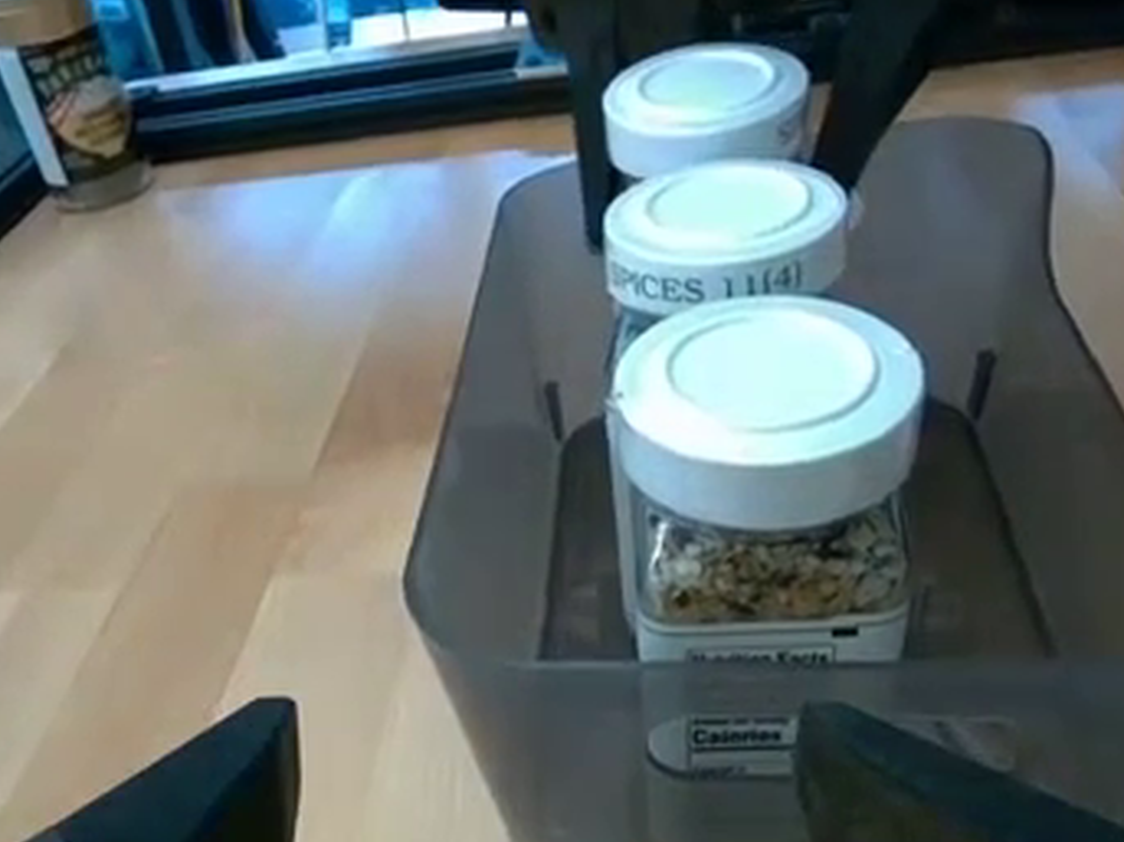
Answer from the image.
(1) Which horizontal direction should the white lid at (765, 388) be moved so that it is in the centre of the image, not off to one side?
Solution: Left
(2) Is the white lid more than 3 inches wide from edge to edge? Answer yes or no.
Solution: No
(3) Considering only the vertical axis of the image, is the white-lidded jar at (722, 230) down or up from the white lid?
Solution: Up
